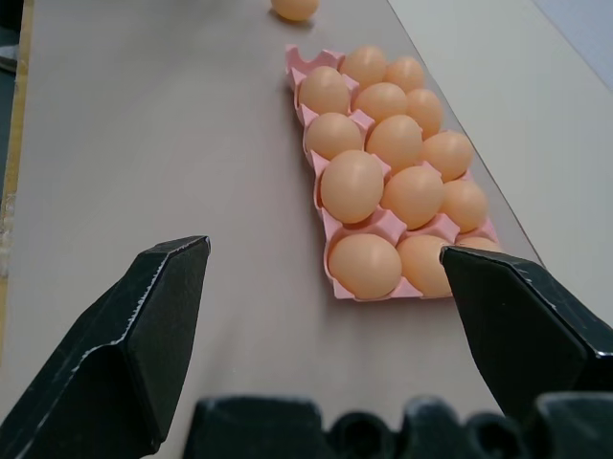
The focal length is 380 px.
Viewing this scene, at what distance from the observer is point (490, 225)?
0.277 m

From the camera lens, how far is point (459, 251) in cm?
9.3

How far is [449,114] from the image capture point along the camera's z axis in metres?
0.397

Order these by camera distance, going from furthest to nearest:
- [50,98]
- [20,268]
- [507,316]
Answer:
1. [50,98]
2. [20,268]
3. [507,316]

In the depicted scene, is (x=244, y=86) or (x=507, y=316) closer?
(x=507, y=316)

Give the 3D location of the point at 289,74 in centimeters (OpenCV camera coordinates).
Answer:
(-1.1, -12.8, 31.2)

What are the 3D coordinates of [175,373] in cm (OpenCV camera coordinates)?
(-2.5, 2.9, 7.5)

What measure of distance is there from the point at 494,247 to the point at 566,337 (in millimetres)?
209

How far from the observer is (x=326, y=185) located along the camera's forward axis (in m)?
0.235

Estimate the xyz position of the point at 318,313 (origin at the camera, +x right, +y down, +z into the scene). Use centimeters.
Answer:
(1.0, 5.1, 22.9)

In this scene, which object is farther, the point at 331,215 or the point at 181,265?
the point at 331,215

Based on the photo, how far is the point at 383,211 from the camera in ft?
0.817

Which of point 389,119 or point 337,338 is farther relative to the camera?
point 389,119

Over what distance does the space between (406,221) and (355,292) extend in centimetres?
6.9

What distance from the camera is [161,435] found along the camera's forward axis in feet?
0.217

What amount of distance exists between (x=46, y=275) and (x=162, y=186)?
0.270ft

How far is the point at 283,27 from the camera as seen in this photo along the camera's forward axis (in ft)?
1.264

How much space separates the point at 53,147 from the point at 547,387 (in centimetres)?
27.1

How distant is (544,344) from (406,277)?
0.547ft

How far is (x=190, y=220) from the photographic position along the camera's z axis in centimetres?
23.5

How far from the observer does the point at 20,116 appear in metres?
0.236

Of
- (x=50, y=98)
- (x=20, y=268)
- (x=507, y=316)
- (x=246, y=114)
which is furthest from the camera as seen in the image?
(x=246, y=114)

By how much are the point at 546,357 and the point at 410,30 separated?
1.652 ft
